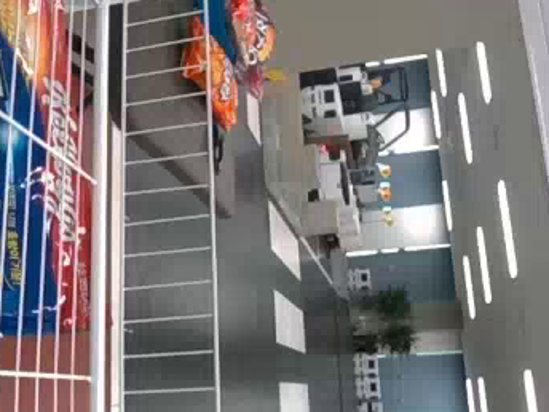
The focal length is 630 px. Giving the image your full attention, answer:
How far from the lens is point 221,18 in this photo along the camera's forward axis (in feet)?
4.83

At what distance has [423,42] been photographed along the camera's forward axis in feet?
7.59

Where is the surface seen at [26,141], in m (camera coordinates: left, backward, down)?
(0.182, -0.455, -0.048)

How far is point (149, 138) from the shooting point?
1165mm

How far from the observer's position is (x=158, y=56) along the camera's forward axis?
1251 millimetres

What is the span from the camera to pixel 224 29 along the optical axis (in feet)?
4.85

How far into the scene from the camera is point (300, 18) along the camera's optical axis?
7.107 ft

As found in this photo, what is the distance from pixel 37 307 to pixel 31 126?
13.4 cm

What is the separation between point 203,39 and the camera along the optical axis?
137.6 centimetres

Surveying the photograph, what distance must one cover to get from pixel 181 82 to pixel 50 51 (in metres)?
0.88

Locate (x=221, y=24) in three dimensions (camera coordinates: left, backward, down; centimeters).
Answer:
(12.5, -147.0, -41.6)

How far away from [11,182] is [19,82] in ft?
0.24

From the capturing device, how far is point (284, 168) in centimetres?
625.9

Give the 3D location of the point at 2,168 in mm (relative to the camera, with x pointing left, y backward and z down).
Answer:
(195, -441, -27)

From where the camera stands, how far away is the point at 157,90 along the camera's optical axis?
48.24 inches

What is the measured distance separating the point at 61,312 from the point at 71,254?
0.04 meters
